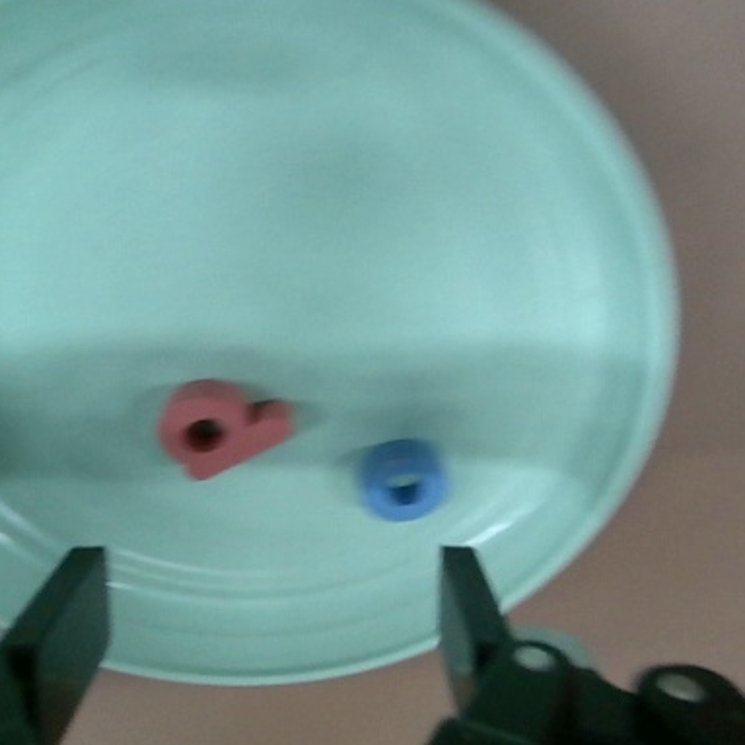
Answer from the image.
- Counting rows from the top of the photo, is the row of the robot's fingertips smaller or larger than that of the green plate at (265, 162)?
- The row number is larger for the robot's fingertips.
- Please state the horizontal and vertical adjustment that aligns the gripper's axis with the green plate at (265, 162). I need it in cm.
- It's 0.2 cm to the left and 9.1 cm up in the gripper's frame.
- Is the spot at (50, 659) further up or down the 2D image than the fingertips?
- The spot at (50, 659) is further down in the 2D image.
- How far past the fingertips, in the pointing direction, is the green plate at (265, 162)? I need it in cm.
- Around 1.3 cm to go.
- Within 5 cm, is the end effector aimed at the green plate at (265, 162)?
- No.
